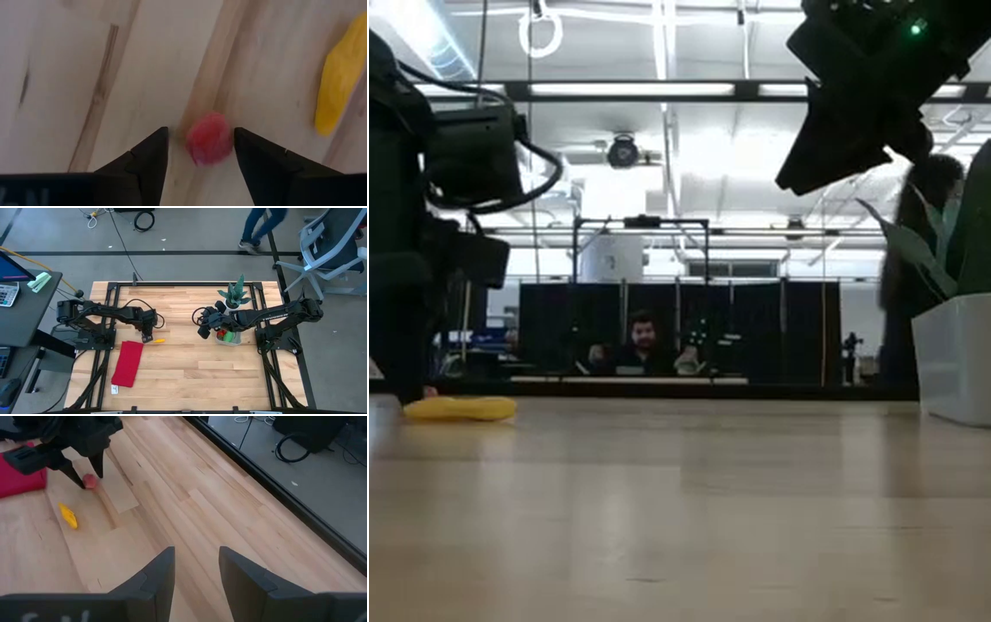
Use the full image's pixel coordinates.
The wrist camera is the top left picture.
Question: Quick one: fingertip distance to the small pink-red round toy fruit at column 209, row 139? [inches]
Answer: about 0.5 in

